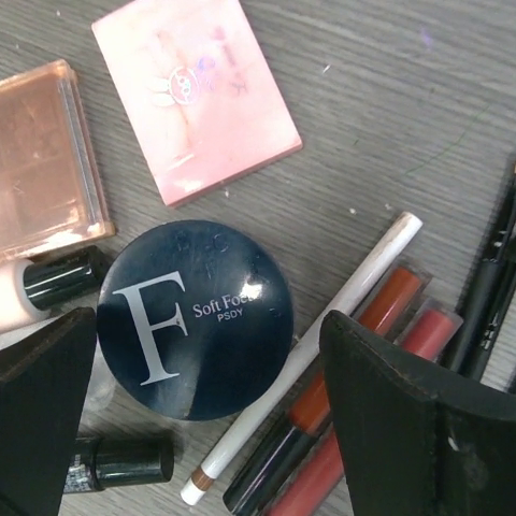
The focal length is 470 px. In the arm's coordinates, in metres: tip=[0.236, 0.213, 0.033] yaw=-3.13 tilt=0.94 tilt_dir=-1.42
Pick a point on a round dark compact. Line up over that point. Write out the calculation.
Round dark compact: pixel (195, 323)
Spot straight below the gripper: (204, 320)
Error right in the image ~ -0.001 m
Error up in the image ~ 0.000 m
Image right, in the arm's axes = (cos(yaw), sin(yaw)) = (cos(-3.13), sin(-3.13)) = (-1.000, -0.012)
Image up, in the arm's axes = (-sin(yaw), cos(yaw)) = (0.012, -1.000)
Move = error right * image right + error up * image up = -0.001 * (-1.000, -0.012) + 0.000 * (0.012, -1.000) = (0.001, 0.000) m
New position = tip + move = (0.236, 0.213) + (0.001, 0.000) = (0.237, 0.213) m
Length of the move = sqrt(0.001**2 + 0.000**2) = 0.001 m
Lined up before moving (within 0.02 m)? 0.001 < 0.02, so yes
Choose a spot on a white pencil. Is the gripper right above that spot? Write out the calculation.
White pencil: pixel (407, 225)
Spot straight below the gripper: (204, 320)
Error right in the image ~ 0.065 m
Error up in the image ~ 0.031 m
Image right, in the arm's axes = (cos(yaw), sin(yaw)) = (cos(-3.13), sin(-3.13)) = (-1.000, -0.012)
Image up, in the arm's axes = (-sin(yaw), cos(yaw)) = (0.012, -1.000)
Move = error right * image right + error up * image up = 0.065 * (-1.000, -0.012) + 0.031 * (0.012, -1.000) = (-0.065, -0.032) m
New position = tip + move = (0.236, 0.213) + (-0.065, -0.032) = (0.171, 0.181) m
Length of the move = sqrt((-0.065)**2 + (-0.032)**2) = 0.072 m
Lined up (within 0.02 m)? 0.072 >= 0.02, so no
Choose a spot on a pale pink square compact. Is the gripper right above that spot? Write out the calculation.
Pale pink square compact: pixel (201, 99)
Spot straight below the gripper: (204, 320)
Error right in the image ~ -0.002 m
Error up in the image ~ 0.075 m
Image right, in the arm's axes = (cos(yaw), sin(yaw)) = (cos(-3.13), sin(-3.13)) = (-1.000, -0.012)
Image up, in the arm's axes = (-sin(yaw), cos(yaw)) = (0.012, -1.000)
Move = error right * image right + error up * image up = -0.002 * (-1.000, -0.012) + 0.075 * (0.012, -1.000) = (0.003, -0.075) m
New position = tip + move = (0.236, 0.213) + (0.003, -0.075) = (0.239, 0.138) m
Length of the move = sqrt(0.003**2 + (-0.075)**2) = 0.075 m
Lined up (within 0.02 m)? 0.075 >= 0.02, so no
